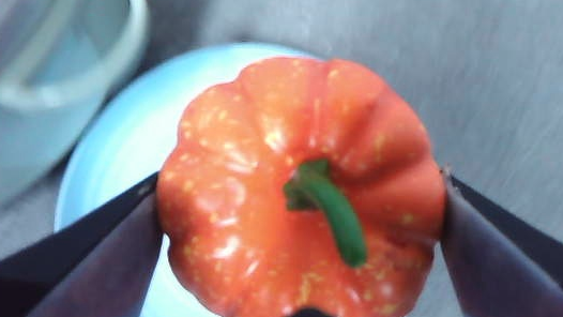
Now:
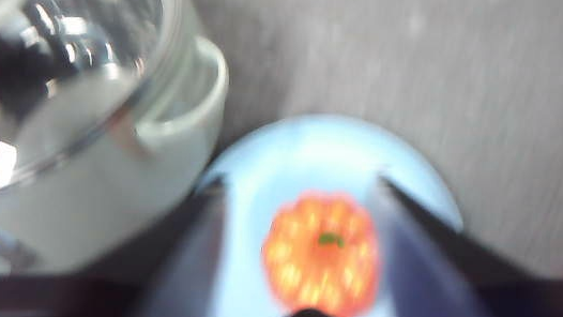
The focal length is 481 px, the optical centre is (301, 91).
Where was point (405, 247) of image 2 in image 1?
on the gripper
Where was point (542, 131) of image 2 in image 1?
[504, 69]
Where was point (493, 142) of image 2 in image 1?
[453, 81]
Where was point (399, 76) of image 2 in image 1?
out of view
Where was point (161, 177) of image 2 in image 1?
[39, 139]
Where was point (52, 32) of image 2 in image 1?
out of view
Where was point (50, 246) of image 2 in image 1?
out of view
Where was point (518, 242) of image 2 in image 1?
hidden
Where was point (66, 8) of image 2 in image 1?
out of view
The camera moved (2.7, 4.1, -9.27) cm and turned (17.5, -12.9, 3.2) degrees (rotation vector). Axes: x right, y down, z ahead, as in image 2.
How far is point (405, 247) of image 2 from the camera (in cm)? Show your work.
Same point in image 1: it moves with the camera, so can't triangulate
Depth ≈ 10.2 cm
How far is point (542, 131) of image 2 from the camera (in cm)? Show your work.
Same point in image 1: (504, 69)
Lens distortion: small
With the camera's turn undone = (504, 69) rotated by (-17.5, 12.9, -3.2) degrees = (660, 210)
Shift in x = 660 − 542 = 118 px
Pixels from centre = 660 − 301 = 359 px
Depth = (focal length × move right − pixels from centre × move ahead) ÷ shift = (481 × 2.7 − 359 × (-9.27)) ÷ 118 = (1298.7 − (-3327.93)) ÷ 118 = 4626.63 ÷ 118 = 39.2 cm
